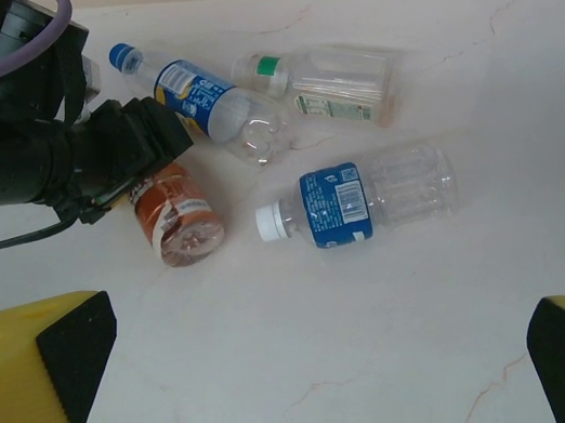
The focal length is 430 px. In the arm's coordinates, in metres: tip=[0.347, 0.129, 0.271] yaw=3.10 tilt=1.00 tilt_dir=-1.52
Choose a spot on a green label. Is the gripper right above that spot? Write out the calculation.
Green label: at (267, 65)
Going straight down, the gripper lands at: (365, 383)
Gap right in the picture ≈ -0.080 m
Gap up in the picture ≈ 0.274 m
Picture right, in the arm's axes = (cos(yaw), sin(yaw)) = (cos(3.10), sin(3.10)) = (-0.999, 0.042)
Picture up, in the arm's axes = (-sin(yaw), cos(yaw)) = (-0.042, -0.999)
Move = gap right · picture right + gap up · picture up = -0.080 · (-0.999, 0.042) + 0.274 · (-0.042, -0.999) = (0.068, -0.277) m
Target = tip + move = (0.347, 0.129) + (0.068, -0.277) = (0.415, -0.148) m
Distance to move = √(0.068² + (-0.277)²) = 0.285 m
Lined up (within 0.02 m)? 0.285 ≥ 0.02, so no
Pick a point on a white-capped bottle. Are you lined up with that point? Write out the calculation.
White-capped bottle: at (402, 184)
Going straight down, the gripper lands at: (365, 383)
Gap right in the picture ≈ 0.039 m
Gap up in the picture ≈ 0.151 m
Picture right, in the arm's axes = (cos(yaw), sin(yaw)) = (cos(3.10), sin(3.10)) = (-0.999, 0.042)
Picture up, in the arm's axes = (-sin(yaw), cos(yaw)) = (-0.042, -0.999)
Move = gap right · picture right + gap up · picture up = 0.039 · (-0.999, 0.042) + 0.151 · (-0.042, -0.999) = (-0.045, -0.149) m
Target = tip + move = (0.347, 0.129) + (-0.045, -0.149) = (0.302, -0.020) m
Distance to move = √((-0.045)² + (-0.149)²) = 0.156 m
Lined up (within 0.02 m)? 0.156 ≥ 0.02, so no
